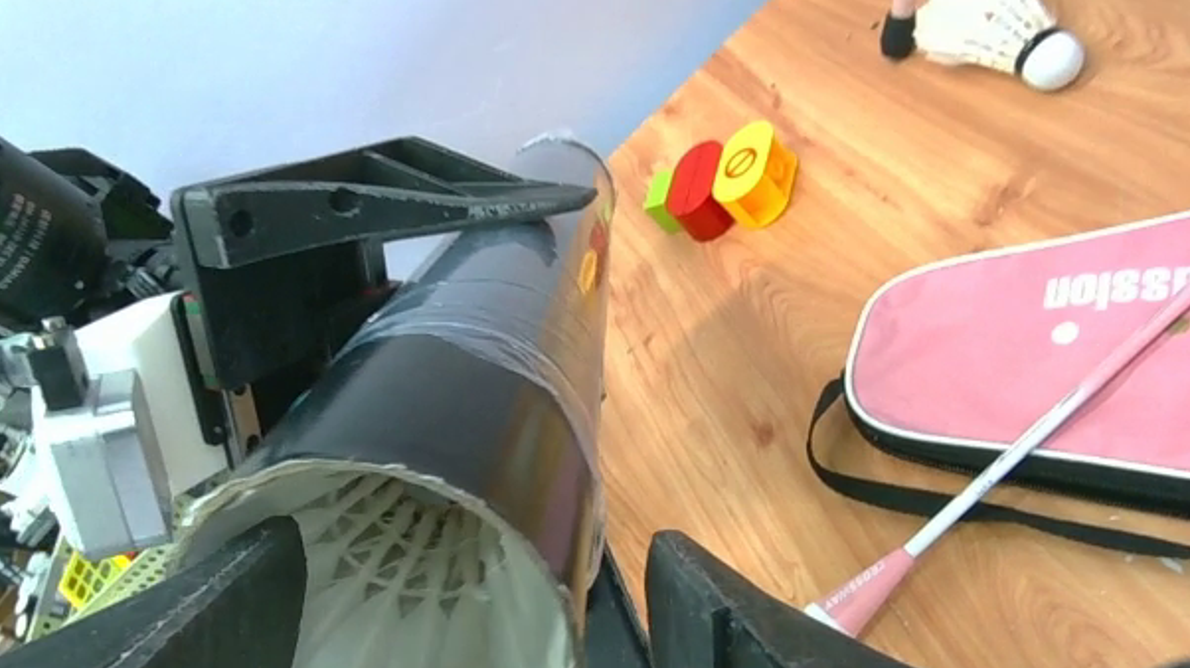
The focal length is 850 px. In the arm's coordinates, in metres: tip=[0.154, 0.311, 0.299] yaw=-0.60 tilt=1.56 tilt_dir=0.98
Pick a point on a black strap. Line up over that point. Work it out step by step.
Black strap: pixel (912, 501)
Spot straight below the gripper: (499, 554)
Offset right in the picture ≈ 0.015 m
Offset up in the picture ≈ 0.143 m
Picture right, in the arm's axes = (cos(yaw), sin(yaw)) = (cos(-0.60), sin(-0.60)) = (0.825, -0.565)
Picture up, in the arm's axes = (-sin(yaw), cos(yaw)) = (0.565, 0.825)
Move = offset right × picture right + offset up × picture up = 0.015 × (0.825, -0.565) + 0.143 × (0.565, 0.825) = (0.093, 0.109) m
Goal = tip + move = (0.154, 0.311) + (0.093, 0.109) = (0.247, 0.420) m
Length of the move = √(0.093² + 0.109²) = 0.143 m
Lined up to begin with (within 0.02 m)? 0.143 ≥ 0.02, so no
